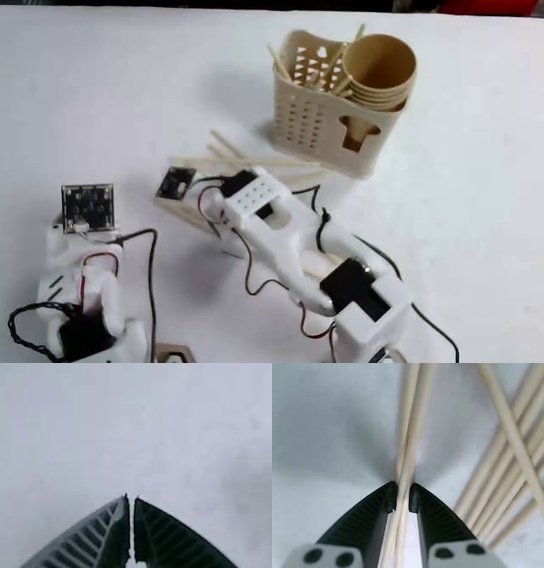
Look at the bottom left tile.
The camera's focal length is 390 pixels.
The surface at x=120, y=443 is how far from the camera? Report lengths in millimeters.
260 millimeters
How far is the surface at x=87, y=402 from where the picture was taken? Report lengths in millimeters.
288 millimeters
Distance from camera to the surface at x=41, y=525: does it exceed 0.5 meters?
no
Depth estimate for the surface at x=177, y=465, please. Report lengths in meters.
0.239 meters
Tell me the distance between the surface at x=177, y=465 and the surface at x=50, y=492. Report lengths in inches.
3.3 inches
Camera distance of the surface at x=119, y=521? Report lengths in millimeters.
121 millimeters
